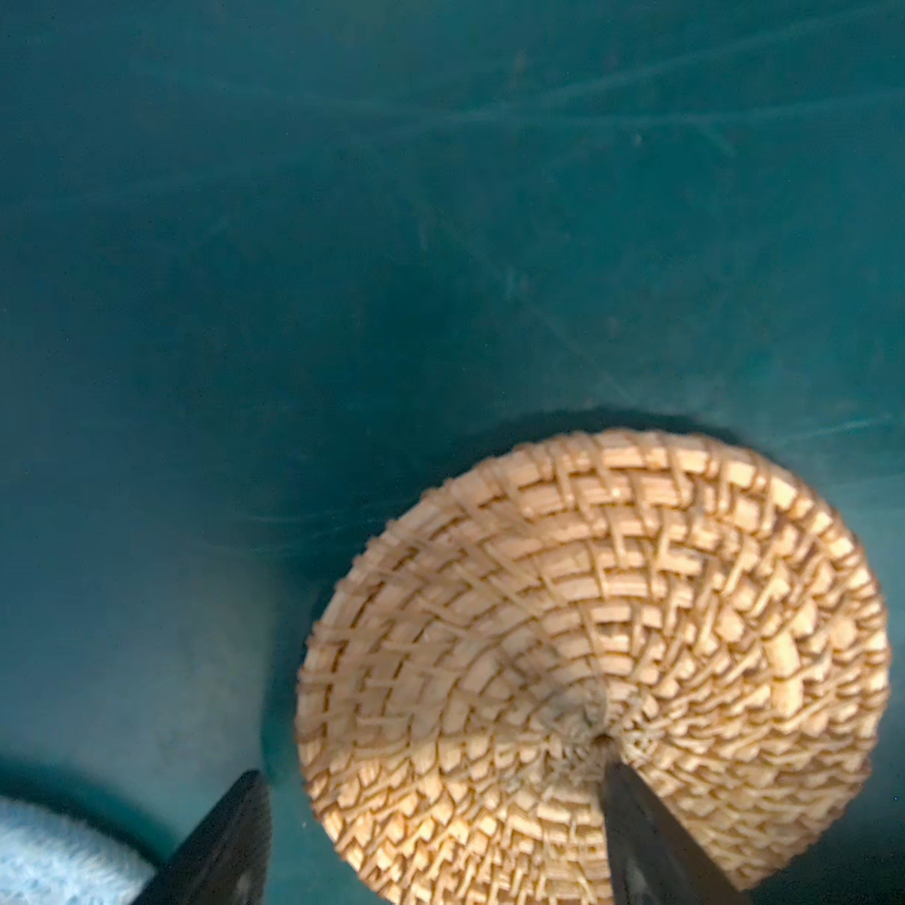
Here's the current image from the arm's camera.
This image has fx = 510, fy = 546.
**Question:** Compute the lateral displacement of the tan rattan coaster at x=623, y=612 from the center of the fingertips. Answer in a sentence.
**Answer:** It's 3.2 cm to the right.

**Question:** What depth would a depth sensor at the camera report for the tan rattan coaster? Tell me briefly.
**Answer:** 8.4 cm or so.

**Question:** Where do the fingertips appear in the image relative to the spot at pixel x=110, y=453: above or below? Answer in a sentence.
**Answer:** The fingertips appear below the spot at pixel x=110, y=453 in the image.

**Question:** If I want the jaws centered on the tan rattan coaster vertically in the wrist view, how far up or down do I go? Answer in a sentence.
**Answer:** You need 3.4 cm up.

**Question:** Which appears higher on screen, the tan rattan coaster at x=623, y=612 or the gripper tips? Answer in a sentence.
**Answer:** The tan rattan coaster at x=623, y=612 is higher in the frame.

